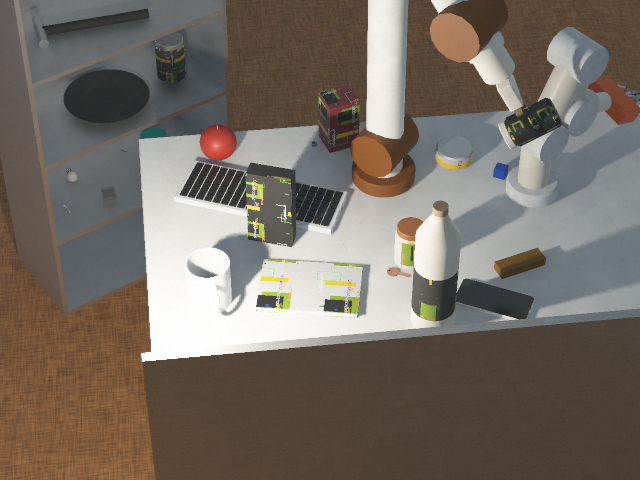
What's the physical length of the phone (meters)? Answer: 0.16
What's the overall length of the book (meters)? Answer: 0.21
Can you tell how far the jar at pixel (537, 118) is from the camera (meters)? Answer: 3.12
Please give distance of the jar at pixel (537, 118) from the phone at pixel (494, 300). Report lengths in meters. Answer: 0.38
